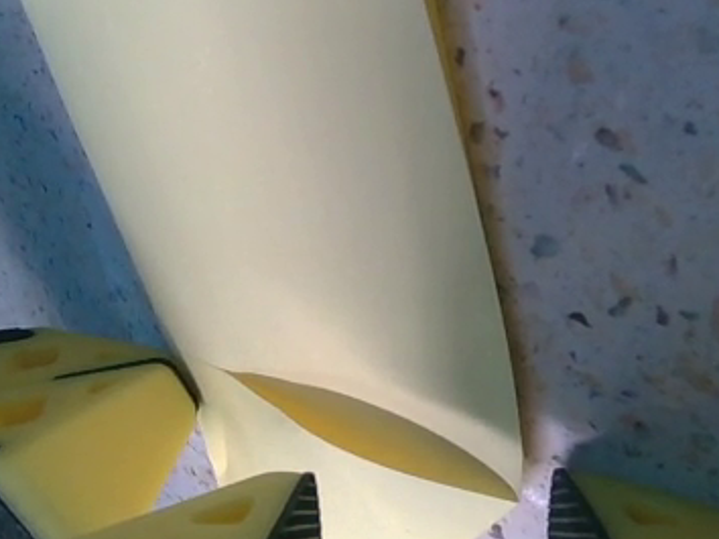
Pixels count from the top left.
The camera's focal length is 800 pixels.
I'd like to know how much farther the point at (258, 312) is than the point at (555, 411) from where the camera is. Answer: 4.0 cm
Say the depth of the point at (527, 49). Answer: 7.2 cm
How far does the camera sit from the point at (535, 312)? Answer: 8.5 cm
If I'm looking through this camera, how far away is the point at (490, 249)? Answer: 8.6 cm
